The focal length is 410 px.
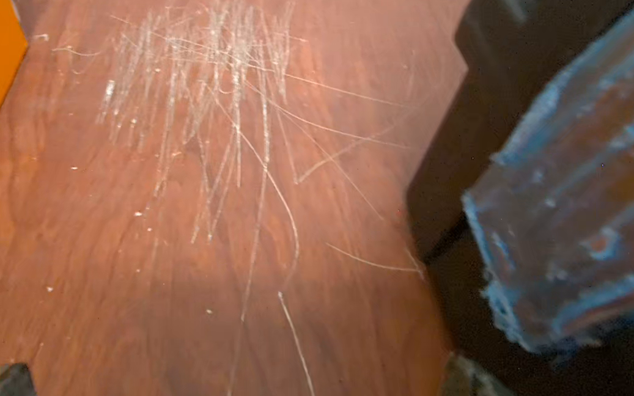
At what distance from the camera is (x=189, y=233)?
0.186 meters

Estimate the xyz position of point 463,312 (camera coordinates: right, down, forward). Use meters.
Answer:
(0.054, 0.040, 0.177)

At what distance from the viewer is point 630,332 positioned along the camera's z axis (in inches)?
3.95

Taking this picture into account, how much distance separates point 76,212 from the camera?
0.583ft

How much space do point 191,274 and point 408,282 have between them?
97 mm

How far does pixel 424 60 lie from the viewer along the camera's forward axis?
287mm

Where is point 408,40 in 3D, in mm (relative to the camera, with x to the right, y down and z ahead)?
(62, -105, 296)

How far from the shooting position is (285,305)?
0.591 ft

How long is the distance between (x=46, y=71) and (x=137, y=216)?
111 millimetres

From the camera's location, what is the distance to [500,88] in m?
0.134

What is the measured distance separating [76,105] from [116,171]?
0.051m

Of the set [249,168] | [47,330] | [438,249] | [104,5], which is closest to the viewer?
[47,330]

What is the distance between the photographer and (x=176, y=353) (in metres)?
0.160

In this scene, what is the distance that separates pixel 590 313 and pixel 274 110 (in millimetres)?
171

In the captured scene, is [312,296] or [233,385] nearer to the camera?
[233,385]

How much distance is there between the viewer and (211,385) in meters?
0.158

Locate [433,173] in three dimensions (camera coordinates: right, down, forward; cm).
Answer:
(4.9, -1.1, 19.2)

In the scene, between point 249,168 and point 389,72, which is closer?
point 249,168

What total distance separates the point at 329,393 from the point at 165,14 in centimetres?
23.5

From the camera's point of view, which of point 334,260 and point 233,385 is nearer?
point 233,385

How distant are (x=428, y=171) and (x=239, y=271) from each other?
0.095 meters

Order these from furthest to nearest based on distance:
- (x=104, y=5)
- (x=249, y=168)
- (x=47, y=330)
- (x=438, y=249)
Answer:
(x=104, y=5) > (x=249, y=168) > (x=438, y=249) > (x=47, y=330)

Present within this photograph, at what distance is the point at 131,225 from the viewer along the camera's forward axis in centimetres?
18.1
